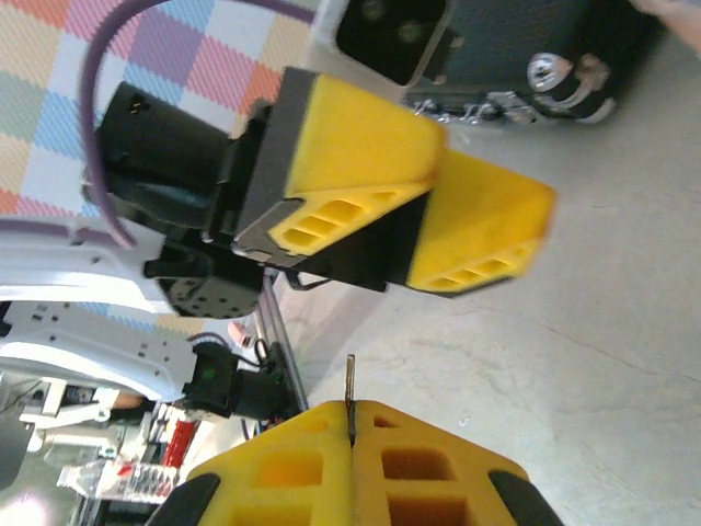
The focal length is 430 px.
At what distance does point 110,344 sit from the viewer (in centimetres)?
43.5

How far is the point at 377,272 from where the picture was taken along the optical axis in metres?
0.18

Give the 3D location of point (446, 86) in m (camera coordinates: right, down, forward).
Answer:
(0.080, -0.142, 0.340)

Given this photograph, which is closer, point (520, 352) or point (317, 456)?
point (317, 456)

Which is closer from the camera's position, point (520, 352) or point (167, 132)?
point (167, 132)

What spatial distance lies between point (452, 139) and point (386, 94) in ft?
0.85

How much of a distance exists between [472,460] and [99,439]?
1.51 meters

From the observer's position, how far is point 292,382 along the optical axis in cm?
56.7

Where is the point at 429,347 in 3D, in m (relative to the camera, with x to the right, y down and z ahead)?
(0.070, 0.069, 0.358)

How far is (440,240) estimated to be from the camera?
0.524 feet

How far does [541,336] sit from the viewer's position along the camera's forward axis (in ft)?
0.88

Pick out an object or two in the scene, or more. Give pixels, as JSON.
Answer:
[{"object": "key", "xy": [351, 378]}]

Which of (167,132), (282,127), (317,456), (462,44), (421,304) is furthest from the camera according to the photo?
(421,304)

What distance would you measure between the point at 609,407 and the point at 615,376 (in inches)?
0.63

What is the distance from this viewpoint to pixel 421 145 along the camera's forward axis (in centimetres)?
10.2

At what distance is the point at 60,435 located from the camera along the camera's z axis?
124.3 centimetres

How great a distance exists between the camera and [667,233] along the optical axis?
22.2 centimetres

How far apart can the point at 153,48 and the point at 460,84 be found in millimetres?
539
